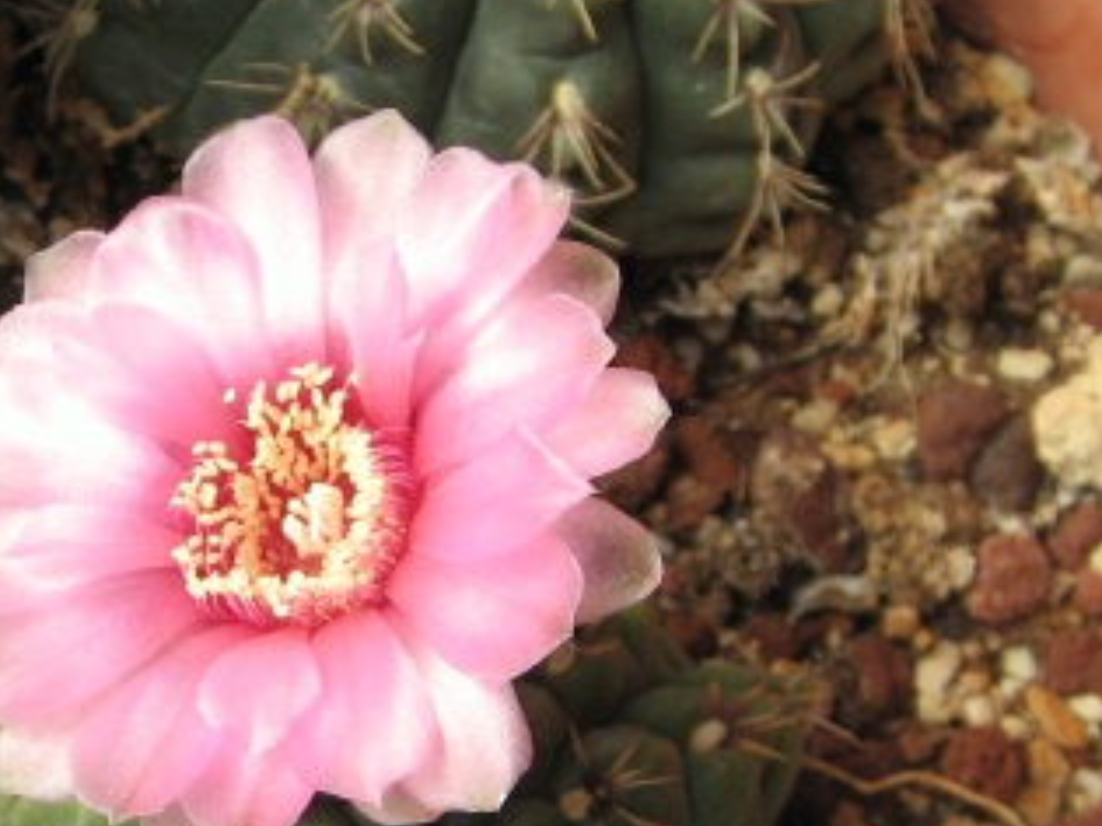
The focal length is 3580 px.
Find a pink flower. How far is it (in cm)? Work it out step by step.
Position in the image: (288, 491)
Edges: (22, 792), (554, 190)
Size in the image = √((554 - 22)² + (792 - 190)²) = 803 px
Real size ≈ 5.8 cm
Depth = focal length · real size / size in the image = 3580 · 5.8 / 803 = 25.9 cm
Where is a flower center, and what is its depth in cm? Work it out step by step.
Position in the image: (295, 509)
Edges: (239, 617), (351, 383)
Size in the image = √((351 - 239)² + (617 - 383)²) = 259 px
Real size ≈ 1.9 cm
Depth = focal length · real size / size in the image = 3580 · 1.9 / 259 = 26.3 cm
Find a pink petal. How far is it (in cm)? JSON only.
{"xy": [71, 649], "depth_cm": 25.7}
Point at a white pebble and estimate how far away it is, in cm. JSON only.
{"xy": [1096, 414], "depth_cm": 34.8}
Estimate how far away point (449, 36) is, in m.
0.32
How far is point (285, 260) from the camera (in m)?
0.26
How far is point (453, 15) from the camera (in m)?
0.32
